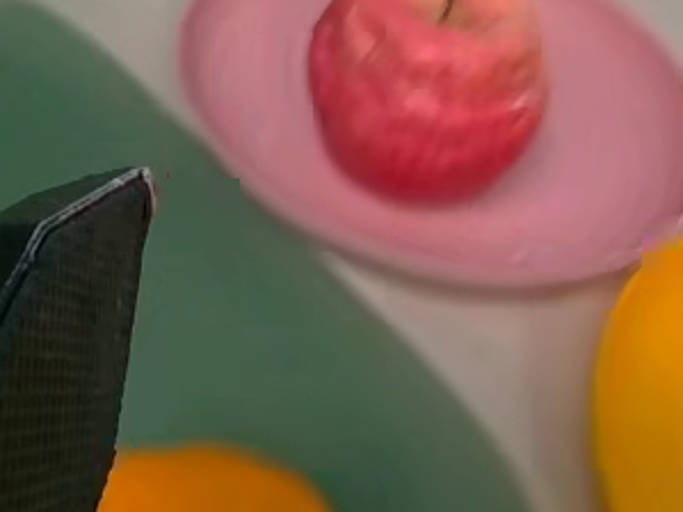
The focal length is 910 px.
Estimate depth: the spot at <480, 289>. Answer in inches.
11.0
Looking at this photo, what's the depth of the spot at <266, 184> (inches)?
11.1
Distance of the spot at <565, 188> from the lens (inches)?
12.1
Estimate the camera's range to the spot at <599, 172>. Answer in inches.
12.3
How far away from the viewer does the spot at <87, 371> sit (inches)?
3.3
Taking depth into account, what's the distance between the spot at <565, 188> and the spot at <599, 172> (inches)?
0.7
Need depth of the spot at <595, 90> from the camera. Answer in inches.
13.5
